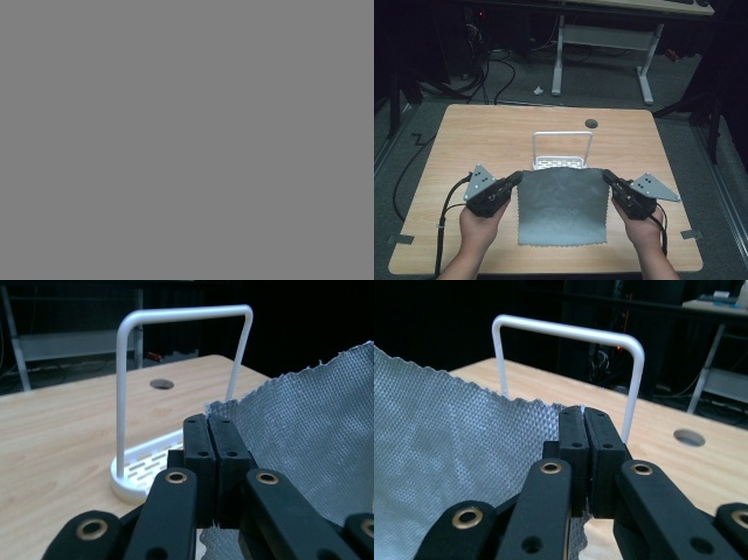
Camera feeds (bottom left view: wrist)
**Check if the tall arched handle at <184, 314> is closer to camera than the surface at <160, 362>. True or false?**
True

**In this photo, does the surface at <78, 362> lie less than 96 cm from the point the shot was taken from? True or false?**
False

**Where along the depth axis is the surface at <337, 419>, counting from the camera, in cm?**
I'd say 19.8 cm.

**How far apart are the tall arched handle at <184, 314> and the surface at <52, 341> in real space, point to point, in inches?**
I'd say 61.1 in.

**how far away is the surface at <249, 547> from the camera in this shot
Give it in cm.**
Around 7.0 cm.

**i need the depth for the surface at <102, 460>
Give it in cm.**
The surface at <102, 460> sits about 33.0 cm away.

